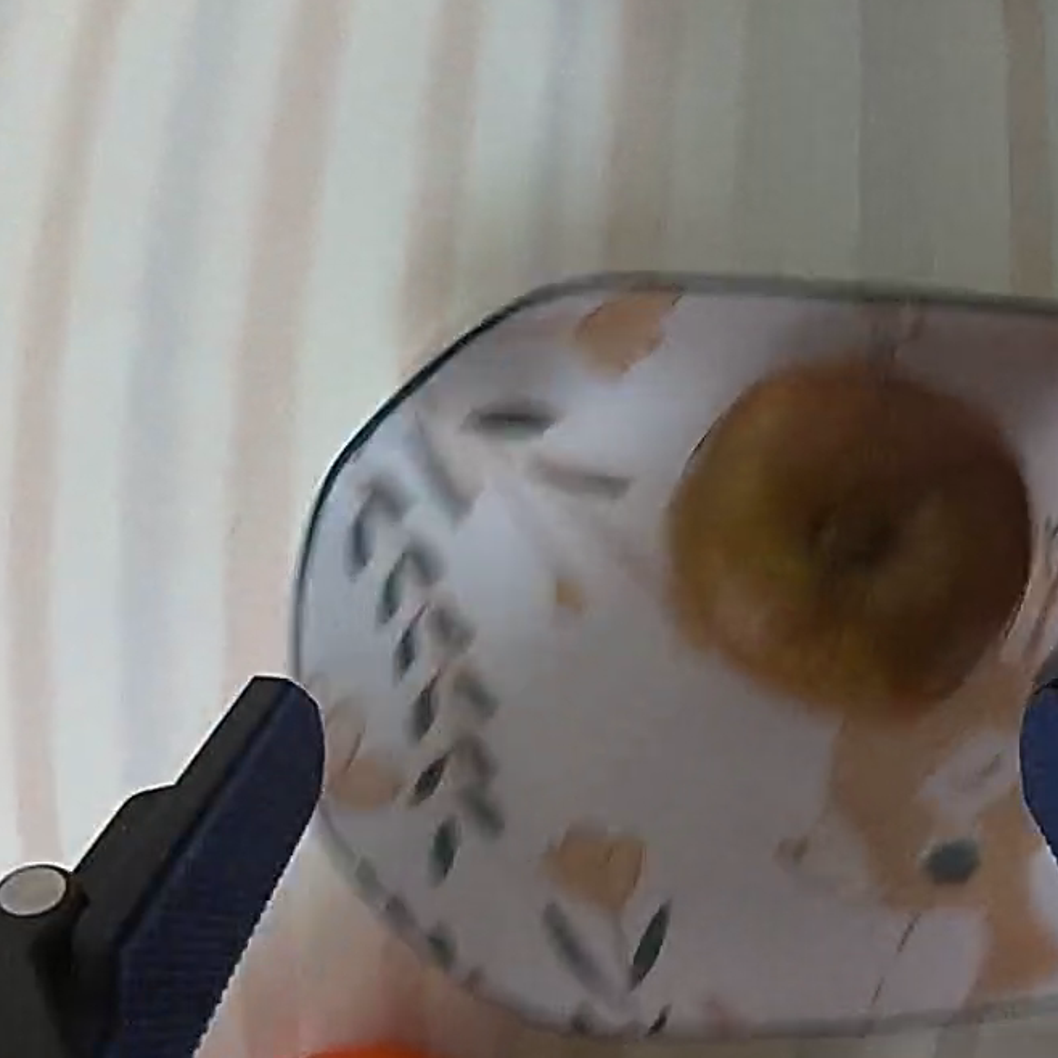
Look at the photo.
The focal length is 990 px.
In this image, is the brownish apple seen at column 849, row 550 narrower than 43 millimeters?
nope
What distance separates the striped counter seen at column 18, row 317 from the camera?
204 millimeters
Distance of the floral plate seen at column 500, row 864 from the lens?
191 millimeters
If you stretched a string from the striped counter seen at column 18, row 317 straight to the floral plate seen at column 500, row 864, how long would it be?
173 millimeters
